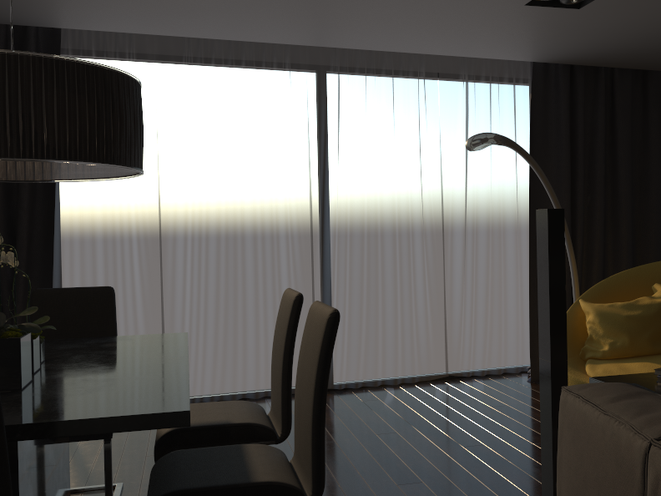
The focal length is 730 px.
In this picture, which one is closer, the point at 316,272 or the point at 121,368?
the point at 121,368

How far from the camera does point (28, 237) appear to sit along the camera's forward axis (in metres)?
4.88

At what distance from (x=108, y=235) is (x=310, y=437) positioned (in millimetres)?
3408

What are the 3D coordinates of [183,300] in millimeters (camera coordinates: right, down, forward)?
(-1032, 366, 5266)

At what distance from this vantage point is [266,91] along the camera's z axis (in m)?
5.45

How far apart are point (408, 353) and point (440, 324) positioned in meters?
0.36

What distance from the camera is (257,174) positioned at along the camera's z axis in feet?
17.9

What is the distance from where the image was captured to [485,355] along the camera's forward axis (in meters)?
5.97

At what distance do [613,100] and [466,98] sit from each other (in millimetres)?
1240

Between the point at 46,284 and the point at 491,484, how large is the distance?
3132 millimetres

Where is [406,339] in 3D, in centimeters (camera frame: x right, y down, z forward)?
(60, 73, 582)

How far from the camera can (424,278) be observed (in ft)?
19.0

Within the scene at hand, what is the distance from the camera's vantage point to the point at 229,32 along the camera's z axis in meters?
4.75

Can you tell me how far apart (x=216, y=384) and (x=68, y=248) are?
1.38 meters

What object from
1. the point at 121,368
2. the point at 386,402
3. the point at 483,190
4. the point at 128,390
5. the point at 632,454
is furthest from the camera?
the point at 483,190

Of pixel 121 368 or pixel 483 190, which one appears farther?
pixel 483 190

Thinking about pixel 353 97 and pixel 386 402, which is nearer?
pixel 386 402

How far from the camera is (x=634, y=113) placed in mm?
6075

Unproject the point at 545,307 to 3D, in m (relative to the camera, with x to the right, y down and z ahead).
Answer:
(0.82, 0.23, 2.77)

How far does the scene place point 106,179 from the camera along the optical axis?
284 cm

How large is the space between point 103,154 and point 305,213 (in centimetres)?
331

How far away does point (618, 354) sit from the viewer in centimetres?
420

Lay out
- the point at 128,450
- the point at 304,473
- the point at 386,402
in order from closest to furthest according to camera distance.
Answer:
the point at 304,473
the point at 128,450
the point at 386,402
